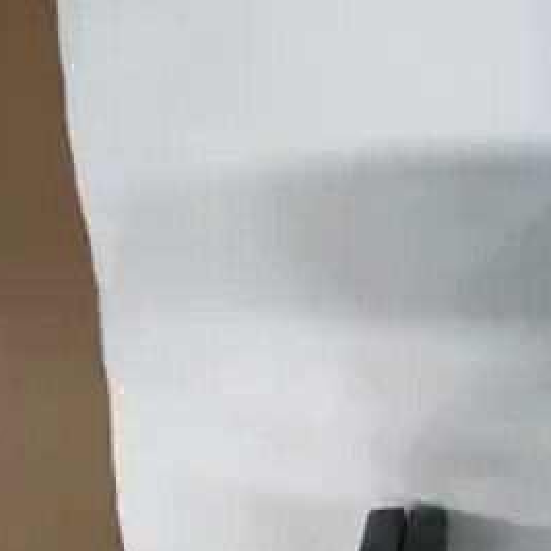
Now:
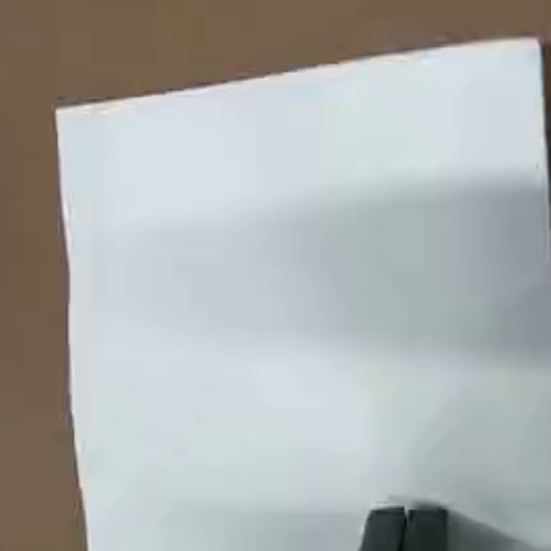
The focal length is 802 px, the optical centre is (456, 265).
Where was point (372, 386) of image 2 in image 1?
[391, 51]
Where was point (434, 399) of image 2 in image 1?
[457, 49]
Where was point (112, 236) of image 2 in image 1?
out of view
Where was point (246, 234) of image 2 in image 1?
out of view
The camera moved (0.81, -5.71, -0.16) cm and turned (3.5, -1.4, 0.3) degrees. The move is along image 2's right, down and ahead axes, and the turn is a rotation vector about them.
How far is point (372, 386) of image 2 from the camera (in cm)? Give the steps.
In image 1: (391, 51)
Lens distortion: small
Without the rotation = (391, 51) rotated by (-3.5, 1.4, -0.3) degrees = (411, 103)
Shift in y = 103 - 386 = -283 px
Pixels from centre = 103 - 265 = -162 px
Depth = (focal length · move down - pixels from centre · move ahead) / shift = (802 · (-5.71) - (-162) · (-0.16)) / (-283) = (-4579.42 - 25.92) / (-283) = -4605.34 / (-283) = 16.3 cm
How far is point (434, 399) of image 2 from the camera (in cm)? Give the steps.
In image 1: (457, 49)
Lens distortion: small
Without the rotation = (457, 49) rotated by (-3.5, 1.4, -0.3) degrees = (475, 101)
Shift in y = 101 - 399 = -298 px
Pixels from centre = 101 - 265 = -164 px
Depth = (focal length · move down - pixels from centre · move ahead) / shift = (802 · (-5.71) - (-164) · (-0.16)) / (-298) = (-4579.42 - 26.24) / (-298) = -4605.66 / (-298) = 15.5 cm
